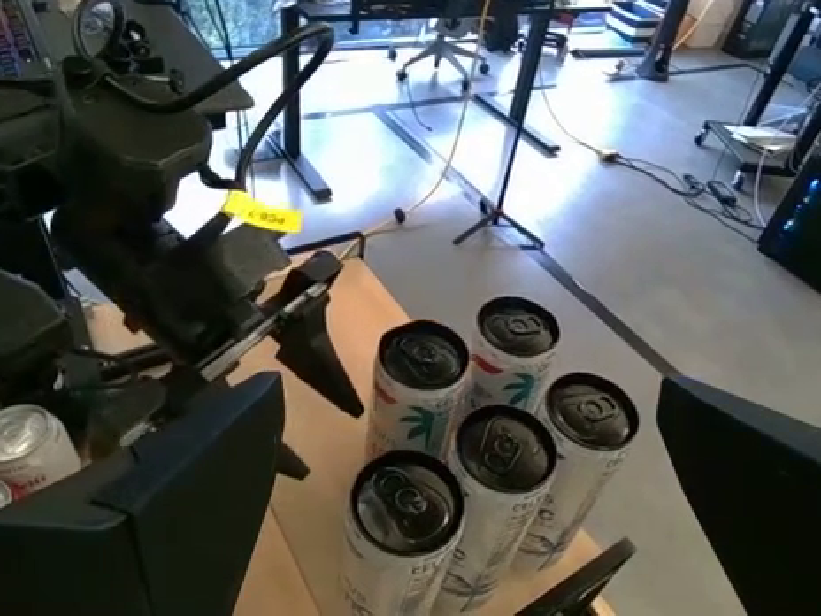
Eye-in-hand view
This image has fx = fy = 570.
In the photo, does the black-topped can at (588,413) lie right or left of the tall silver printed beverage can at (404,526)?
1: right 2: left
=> 1
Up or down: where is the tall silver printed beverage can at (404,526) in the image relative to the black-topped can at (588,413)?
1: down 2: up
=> 1
